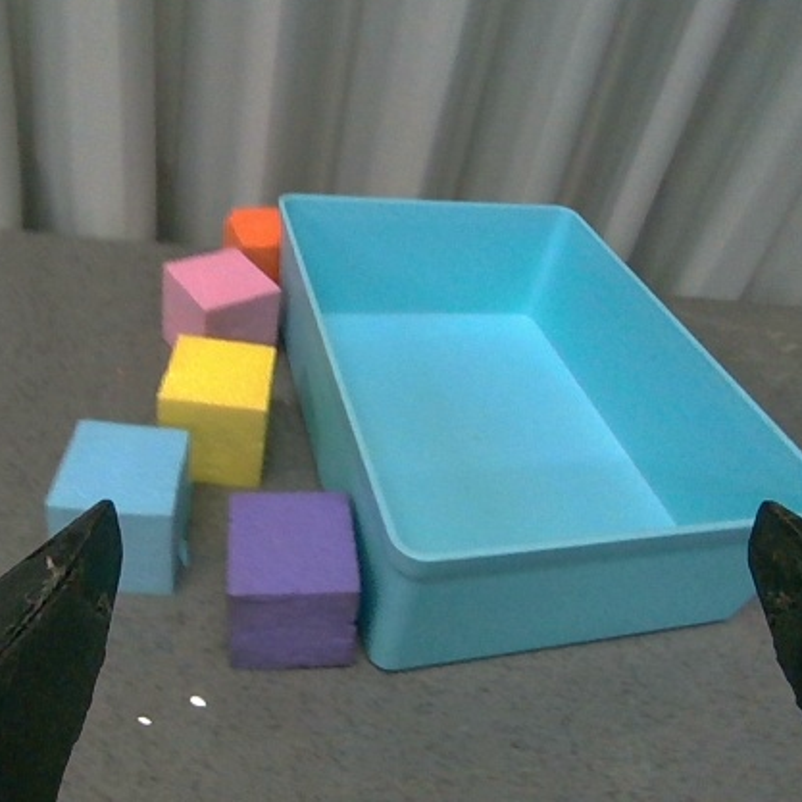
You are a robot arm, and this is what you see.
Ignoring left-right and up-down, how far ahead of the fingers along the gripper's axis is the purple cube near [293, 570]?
16.7 cm from the fingertips.
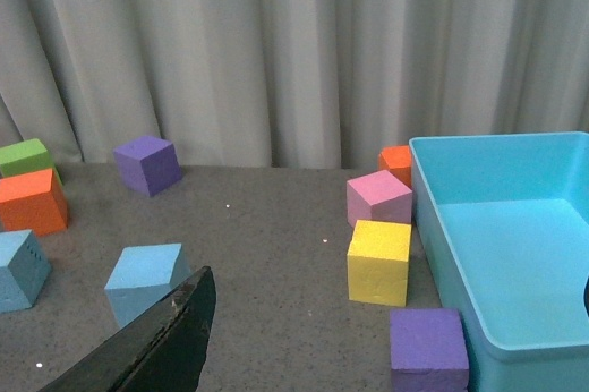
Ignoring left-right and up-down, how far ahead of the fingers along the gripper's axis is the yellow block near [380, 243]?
28.0 cm from the fingertips.
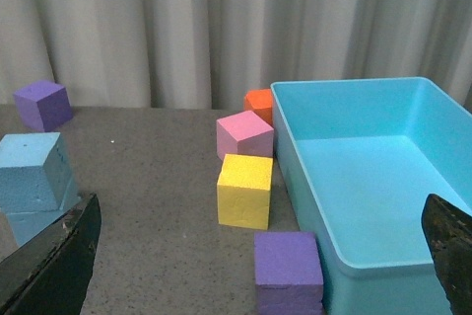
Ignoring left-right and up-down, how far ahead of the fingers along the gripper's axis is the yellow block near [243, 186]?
25.8 cm from the fingertips.
